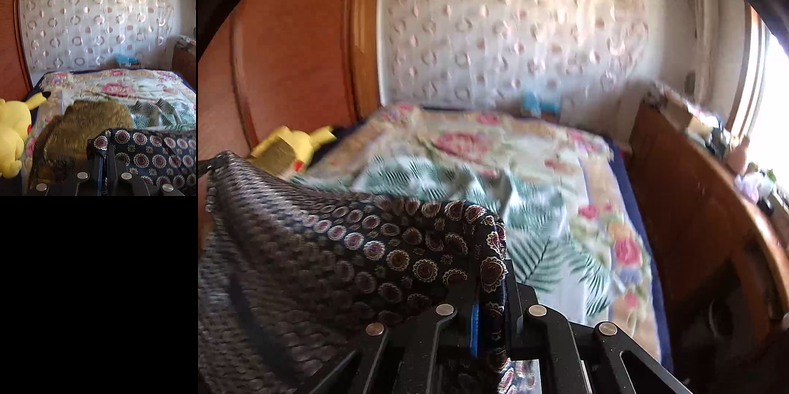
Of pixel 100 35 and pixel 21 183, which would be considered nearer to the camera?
pixel 21 183

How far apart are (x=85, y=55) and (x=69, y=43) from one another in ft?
0.99

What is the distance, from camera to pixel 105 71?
130.3cm

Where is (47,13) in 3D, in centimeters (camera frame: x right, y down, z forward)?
(-69.1, -118.8, 145.3)

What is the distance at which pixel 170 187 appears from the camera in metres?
0.05

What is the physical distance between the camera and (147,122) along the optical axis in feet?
2.12

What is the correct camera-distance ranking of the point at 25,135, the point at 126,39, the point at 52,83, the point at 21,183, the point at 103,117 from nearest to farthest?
the point at 103,117 < the point at 21,183 < the point at 25,135 < the point at 52,83 < the point at 126,39

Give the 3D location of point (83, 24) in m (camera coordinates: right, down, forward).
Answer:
(-0.208, -1.016, 1.606)

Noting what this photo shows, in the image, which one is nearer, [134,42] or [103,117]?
[103,117]

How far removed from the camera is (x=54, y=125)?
8.77 inches

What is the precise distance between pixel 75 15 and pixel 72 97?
1280 millimetres

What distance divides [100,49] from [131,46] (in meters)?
0.46

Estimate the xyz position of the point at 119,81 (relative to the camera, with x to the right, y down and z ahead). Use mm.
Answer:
(183, -143, 1127)

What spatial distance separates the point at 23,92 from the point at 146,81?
103.7 cm

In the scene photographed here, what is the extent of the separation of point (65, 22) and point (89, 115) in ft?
5.81

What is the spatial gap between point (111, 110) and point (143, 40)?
6.211ft

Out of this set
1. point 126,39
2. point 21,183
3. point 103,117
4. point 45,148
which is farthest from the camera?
point 126,39

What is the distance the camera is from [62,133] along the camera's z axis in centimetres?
20.0

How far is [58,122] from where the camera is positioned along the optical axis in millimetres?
222

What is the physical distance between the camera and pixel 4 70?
67.2 centimetres

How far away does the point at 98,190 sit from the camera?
0.06 meters

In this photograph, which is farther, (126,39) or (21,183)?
(126,39)

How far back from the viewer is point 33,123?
61.0 centimetres
